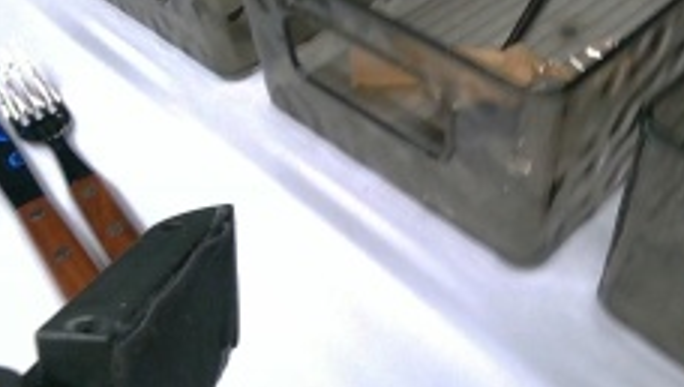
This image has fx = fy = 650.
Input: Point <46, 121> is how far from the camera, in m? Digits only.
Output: 0.31
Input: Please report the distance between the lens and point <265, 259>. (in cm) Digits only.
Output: 24
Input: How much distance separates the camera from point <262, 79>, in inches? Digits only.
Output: 12
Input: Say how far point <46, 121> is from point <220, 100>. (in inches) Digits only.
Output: 3
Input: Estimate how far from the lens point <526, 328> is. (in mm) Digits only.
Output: 202
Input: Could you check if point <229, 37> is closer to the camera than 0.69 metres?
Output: Yes
